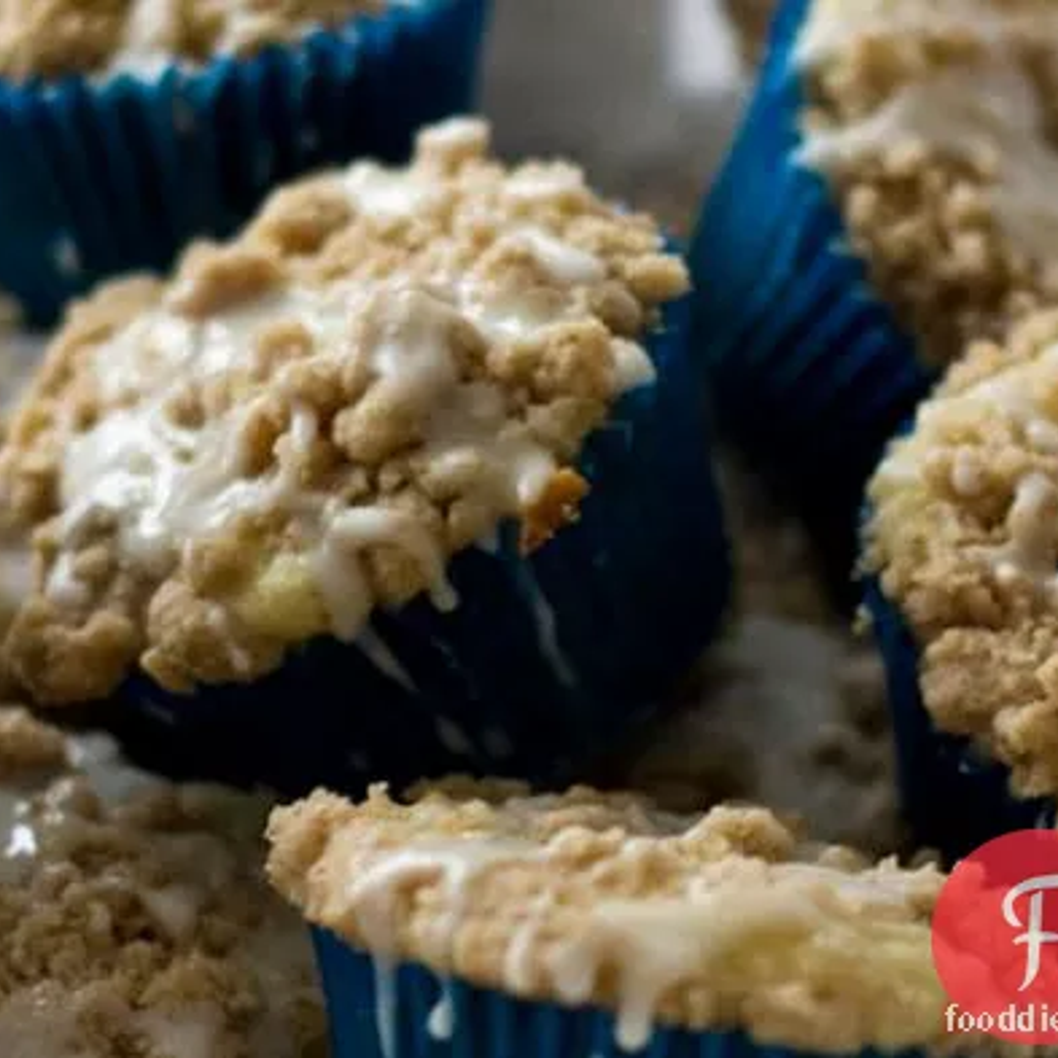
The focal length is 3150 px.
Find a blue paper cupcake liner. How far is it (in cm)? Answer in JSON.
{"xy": [499, 642], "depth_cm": 32.2}
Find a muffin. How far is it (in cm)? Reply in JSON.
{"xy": [370, 483], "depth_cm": 31.1}
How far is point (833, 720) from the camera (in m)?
0.357
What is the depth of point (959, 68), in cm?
36.8
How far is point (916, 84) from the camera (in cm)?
36.5
